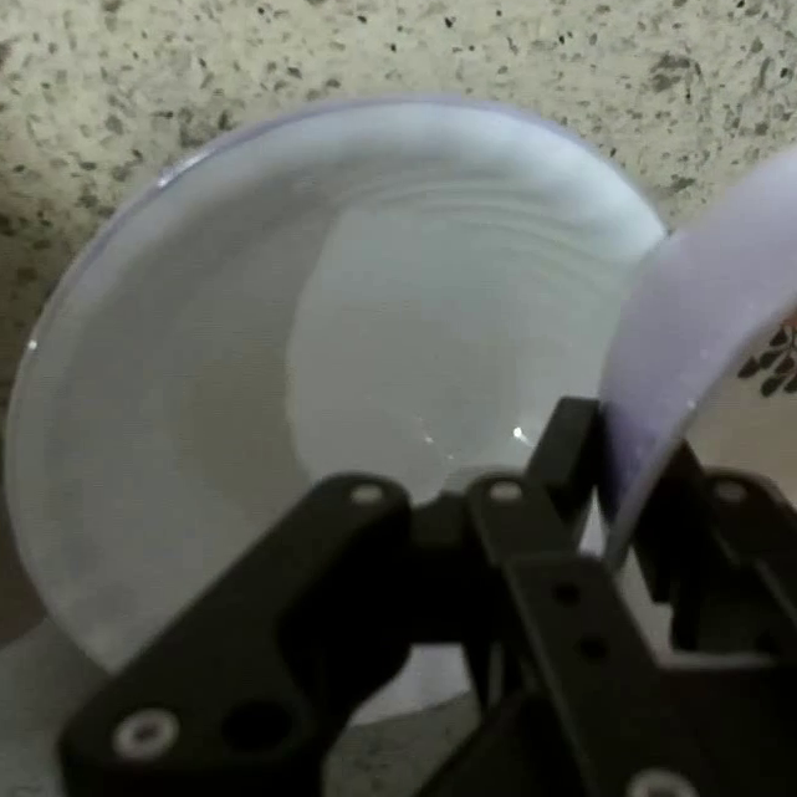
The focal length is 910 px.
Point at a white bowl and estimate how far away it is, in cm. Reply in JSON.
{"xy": [336, 310], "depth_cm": 25.0}
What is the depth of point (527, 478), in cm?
13.2
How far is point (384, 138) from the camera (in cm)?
20.7
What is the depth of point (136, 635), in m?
0.23
